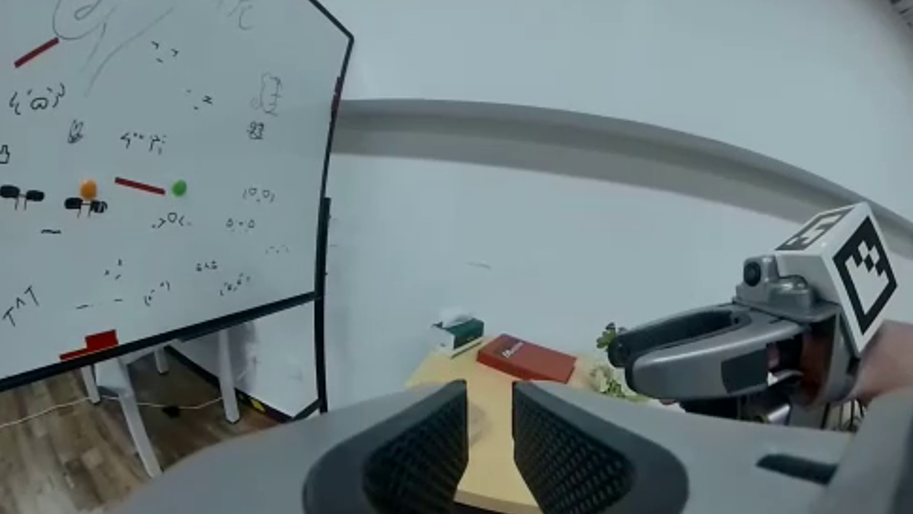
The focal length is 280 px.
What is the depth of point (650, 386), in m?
0.128
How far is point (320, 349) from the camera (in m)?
0.889
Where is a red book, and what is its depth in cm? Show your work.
Position in the image: (531, 362)
Opposite edges: (484, 346), (570, 375)
Size in the image = √((570 − 484)² + (375 − 346)²) = 91 px
Actual size ≈ 24.6 cm
Depth = focal length × actual size ÷ size in the image = 280 × 24.6 ÷ 91 = 75.7 cm
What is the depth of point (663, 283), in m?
0.865
